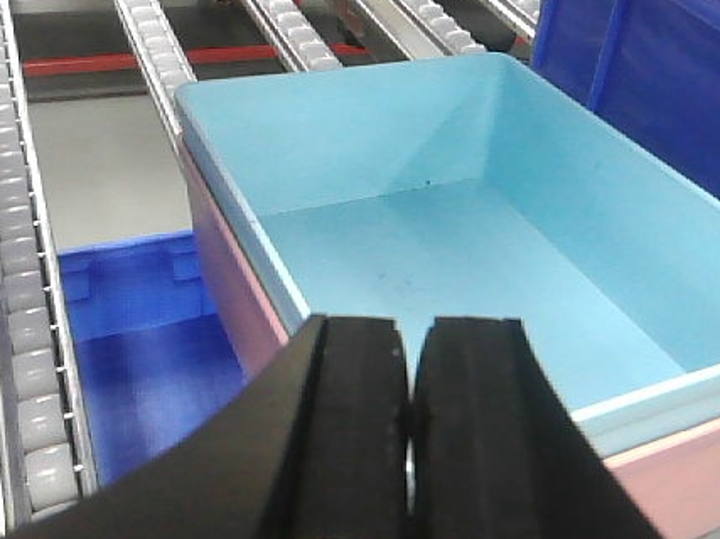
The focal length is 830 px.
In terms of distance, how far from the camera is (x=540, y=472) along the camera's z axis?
0.08 meters

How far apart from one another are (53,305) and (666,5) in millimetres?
479

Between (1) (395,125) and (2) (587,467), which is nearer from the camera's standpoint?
(2) (587,467)

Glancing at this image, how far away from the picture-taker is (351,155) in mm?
575

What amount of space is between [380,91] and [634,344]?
0.759 feet

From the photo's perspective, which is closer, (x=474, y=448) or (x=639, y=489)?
(x=474, y=448)

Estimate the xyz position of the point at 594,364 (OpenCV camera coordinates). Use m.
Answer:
(0.139, 0.056, 0.495)

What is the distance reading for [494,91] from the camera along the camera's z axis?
2.006 ft

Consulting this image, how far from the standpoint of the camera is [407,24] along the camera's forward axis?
0.89 metres

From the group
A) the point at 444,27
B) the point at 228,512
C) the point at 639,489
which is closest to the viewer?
the point at 228,512

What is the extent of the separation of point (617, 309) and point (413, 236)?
14.3 centimetres

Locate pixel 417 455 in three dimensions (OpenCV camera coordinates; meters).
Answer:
(0.006, 0.020, 0.093)

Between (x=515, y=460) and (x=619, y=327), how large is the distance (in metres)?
0.46

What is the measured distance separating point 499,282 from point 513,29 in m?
0.53

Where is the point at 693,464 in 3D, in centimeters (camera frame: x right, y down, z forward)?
(14.8, 8.6, 37.5)

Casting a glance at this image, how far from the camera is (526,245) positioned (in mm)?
582

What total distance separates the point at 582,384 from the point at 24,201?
403mm

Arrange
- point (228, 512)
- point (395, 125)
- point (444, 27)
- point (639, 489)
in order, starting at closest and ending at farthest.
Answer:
point (228, 512)
point (639, 489)
point (395, 125)
point (444, 27)

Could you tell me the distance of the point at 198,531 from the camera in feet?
0.22

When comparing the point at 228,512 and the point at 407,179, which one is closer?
the point at 228,512

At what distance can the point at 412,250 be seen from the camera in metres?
0.56

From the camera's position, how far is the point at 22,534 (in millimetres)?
65

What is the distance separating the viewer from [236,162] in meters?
0.53
